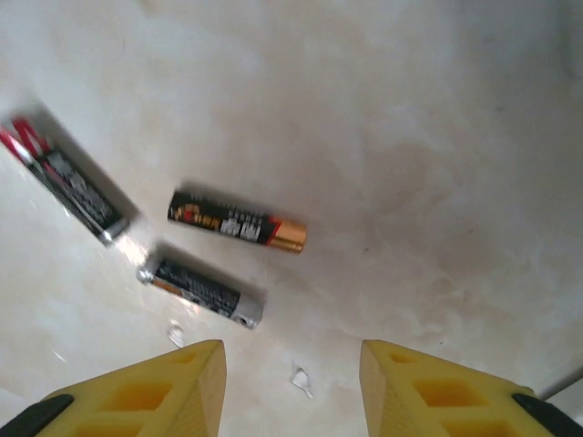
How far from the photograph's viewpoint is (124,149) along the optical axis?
10.6 centimetres

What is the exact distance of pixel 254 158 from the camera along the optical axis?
112mm

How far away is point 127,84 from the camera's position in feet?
0.331

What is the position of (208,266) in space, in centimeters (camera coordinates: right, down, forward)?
(-2.8, 1.5, 12.2)

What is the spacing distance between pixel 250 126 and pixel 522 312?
0.130 metres

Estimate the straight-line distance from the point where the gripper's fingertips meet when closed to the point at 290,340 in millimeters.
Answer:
43

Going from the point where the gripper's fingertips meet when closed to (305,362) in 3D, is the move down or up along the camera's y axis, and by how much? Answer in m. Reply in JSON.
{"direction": "down", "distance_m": 0.020}

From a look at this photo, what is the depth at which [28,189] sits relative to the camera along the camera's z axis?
107mm

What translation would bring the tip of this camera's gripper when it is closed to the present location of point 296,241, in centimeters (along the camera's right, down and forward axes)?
(0.1, -2.9, 2.0)

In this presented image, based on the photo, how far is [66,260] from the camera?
115 mm

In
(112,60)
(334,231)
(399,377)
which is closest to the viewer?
(399,377)

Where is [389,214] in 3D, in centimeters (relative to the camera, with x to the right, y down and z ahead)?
(3.4, -0.3, 12.3)

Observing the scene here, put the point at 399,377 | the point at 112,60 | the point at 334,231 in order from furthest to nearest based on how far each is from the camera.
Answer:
1. the point at 334,231
2. the point at 112,60
3. the point at 399,377

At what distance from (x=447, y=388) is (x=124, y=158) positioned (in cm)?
10.3

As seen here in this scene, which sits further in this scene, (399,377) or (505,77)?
(505,77)

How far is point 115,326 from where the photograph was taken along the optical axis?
12.5 centimetres

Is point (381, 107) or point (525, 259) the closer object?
point (381, 107)

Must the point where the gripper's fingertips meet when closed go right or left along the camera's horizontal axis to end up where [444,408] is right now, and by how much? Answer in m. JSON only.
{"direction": "right", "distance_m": 0.025}

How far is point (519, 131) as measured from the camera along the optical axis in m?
0.119

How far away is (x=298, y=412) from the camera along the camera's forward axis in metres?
0.148

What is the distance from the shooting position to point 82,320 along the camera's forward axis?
0.404ft

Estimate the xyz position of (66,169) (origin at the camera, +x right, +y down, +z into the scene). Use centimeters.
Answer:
(-6.4, -1.5, 10.0)

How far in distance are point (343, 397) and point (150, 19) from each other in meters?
0.150

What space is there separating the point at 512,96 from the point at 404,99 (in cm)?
3.7

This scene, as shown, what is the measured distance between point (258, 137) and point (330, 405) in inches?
4.43

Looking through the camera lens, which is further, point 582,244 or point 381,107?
point 582,244

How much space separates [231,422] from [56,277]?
0.088 meters
